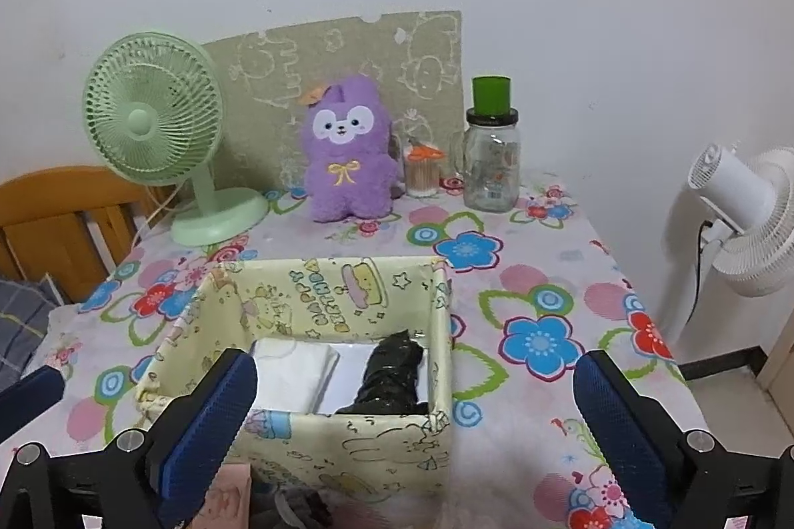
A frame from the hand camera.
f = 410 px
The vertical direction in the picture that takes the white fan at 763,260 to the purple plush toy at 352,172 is up.
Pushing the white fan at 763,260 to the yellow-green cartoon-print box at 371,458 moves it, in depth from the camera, closer
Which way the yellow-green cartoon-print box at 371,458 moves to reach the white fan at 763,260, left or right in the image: right.
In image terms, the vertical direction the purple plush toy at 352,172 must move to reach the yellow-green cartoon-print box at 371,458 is down.
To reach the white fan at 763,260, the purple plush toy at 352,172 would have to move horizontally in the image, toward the right.
